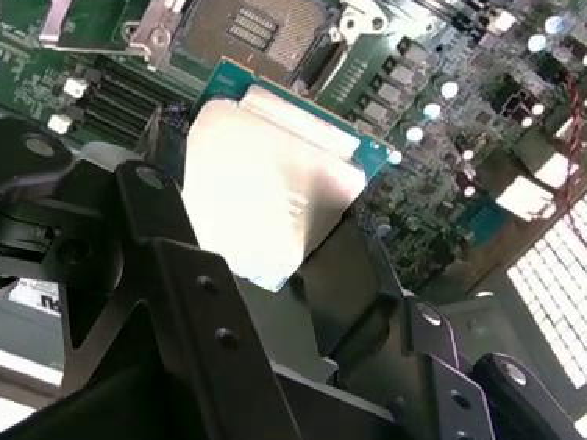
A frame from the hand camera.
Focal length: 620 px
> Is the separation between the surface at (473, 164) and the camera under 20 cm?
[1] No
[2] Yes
1
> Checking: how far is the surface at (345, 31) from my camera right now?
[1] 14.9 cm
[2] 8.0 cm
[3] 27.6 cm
3
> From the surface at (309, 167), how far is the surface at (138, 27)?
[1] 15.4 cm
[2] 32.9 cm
1
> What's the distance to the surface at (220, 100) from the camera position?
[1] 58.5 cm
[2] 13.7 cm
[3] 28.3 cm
2
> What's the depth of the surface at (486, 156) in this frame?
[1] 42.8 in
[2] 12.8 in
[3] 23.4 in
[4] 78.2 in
2
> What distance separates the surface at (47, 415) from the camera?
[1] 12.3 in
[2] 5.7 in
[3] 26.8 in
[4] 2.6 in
4
